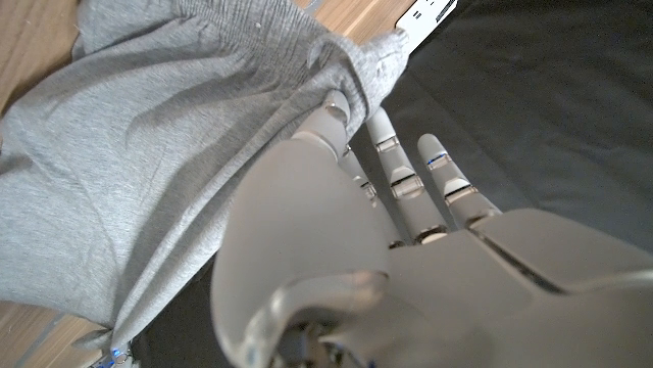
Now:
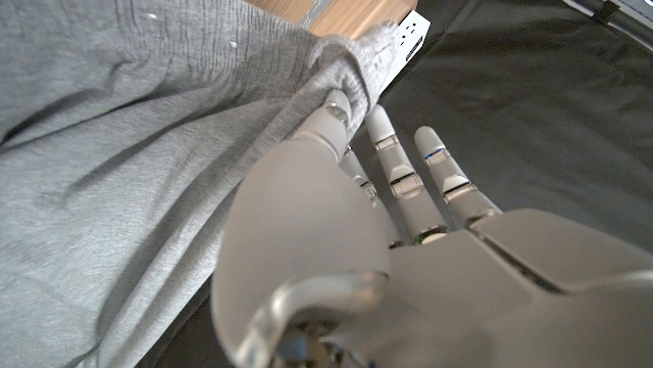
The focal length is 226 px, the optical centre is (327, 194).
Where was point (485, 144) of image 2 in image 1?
[507, 105]
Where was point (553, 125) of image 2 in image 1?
[585, 86]
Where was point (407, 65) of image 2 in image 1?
[438, 27]
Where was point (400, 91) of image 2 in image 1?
[428, 53]
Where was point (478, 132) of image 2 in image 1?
[501, 92]
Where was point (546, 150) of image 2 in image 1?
[572, 112]
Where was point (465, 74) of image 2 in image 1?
[497, 34]
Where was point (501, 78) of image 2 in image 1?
[535, 38]
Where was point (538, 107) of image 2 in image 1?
[570, 68]
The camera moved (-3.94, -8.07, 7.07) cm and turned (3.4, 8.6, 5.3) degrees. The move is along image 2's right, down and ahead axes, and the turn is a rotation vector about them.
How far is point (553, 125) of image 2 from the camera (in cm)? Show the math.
Same point in image 1: (585, 86)
Lens distortion: small, but non-square pixels can throw off triangulation
Depth ~ 44.7 cm
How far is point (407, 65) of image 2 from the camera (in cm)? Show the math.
Same point in image 1: (438, 27)
Lens distortion: small, but non-square pixels can throw off triangulation
Depth ~ 54.0 cm
